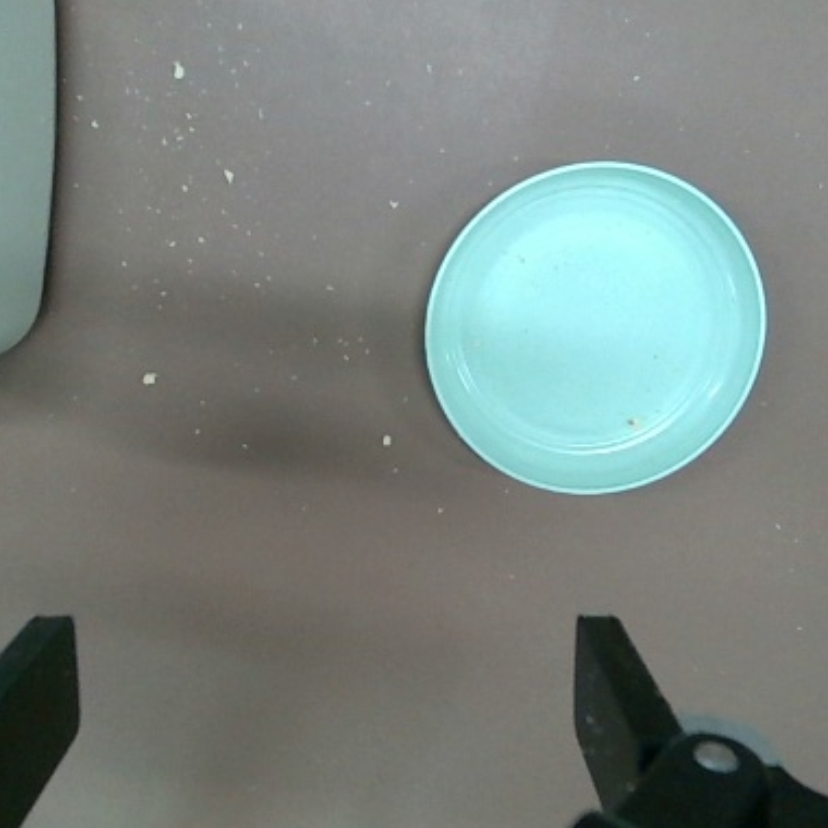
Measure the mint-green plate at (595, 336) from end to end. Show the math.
True size ≈ 19.9 cm
Endpoints: (473, 449), (715, 208)
Size in the image = √((715 − 473)² + (449 − 208)²) = 342 px
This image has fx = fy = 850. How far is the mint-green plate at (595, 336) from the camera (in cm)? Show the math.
Distance = focal length × true size / size in the image = 850 × 19.9 / 342 = 49.5 cm
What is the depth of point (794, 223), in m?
0.50
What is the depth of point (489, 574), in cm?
55.1
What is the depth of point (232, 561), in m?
0.55
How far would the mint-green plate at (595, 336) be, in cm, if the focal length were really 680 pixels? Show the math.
Distance = focal length × true size / size in the image = 680 × 19.9 / 342 = 39.6 cm
